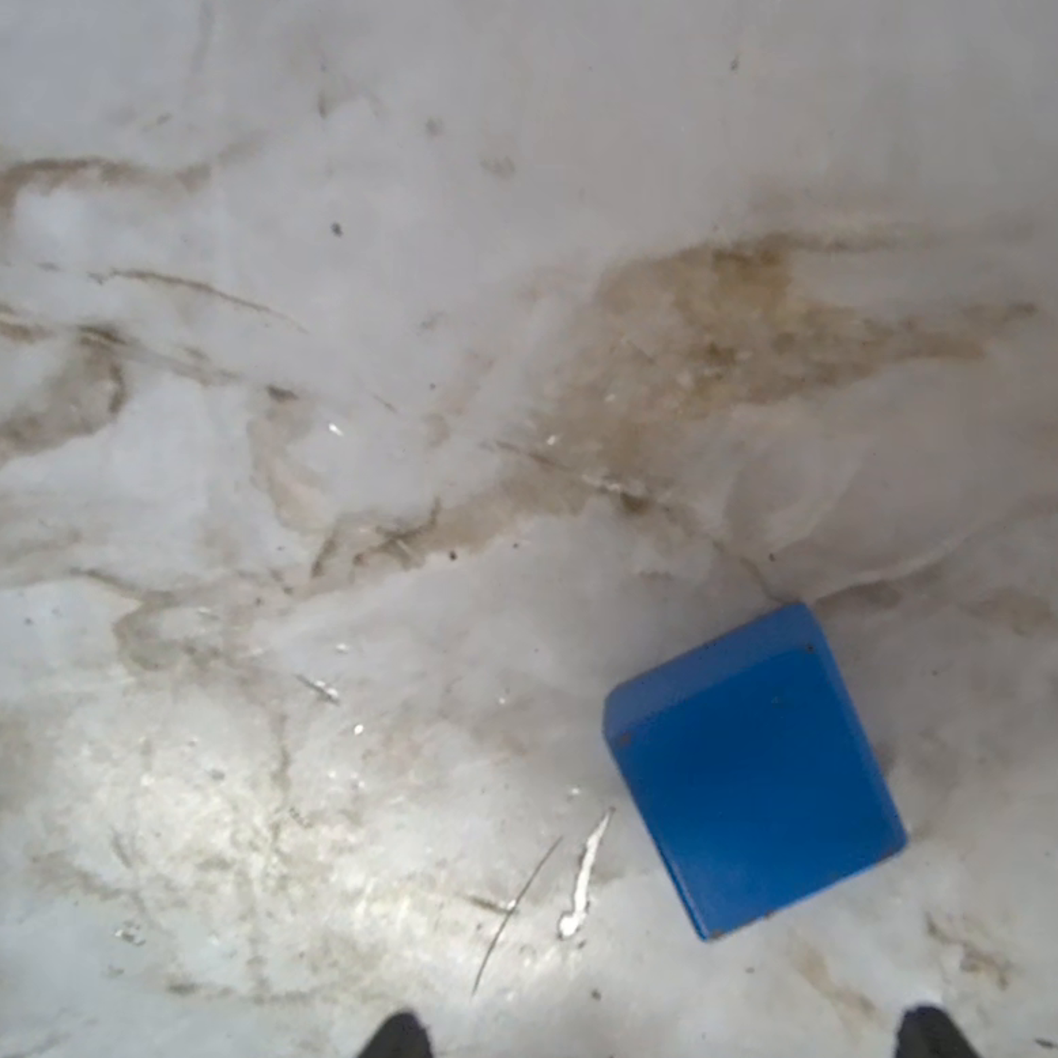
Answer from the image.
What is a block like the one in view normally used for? It is normally used as a toy for stacking and building.
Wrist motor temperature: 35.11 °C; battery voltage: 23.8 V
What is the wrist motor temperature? 35.11 °C
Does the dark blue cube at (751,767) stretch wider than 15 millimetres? Yes.
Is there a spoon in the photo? No, there isn't.
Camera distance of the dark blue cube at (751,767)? ~113 millimetres.
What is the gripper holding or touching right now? Nothing.
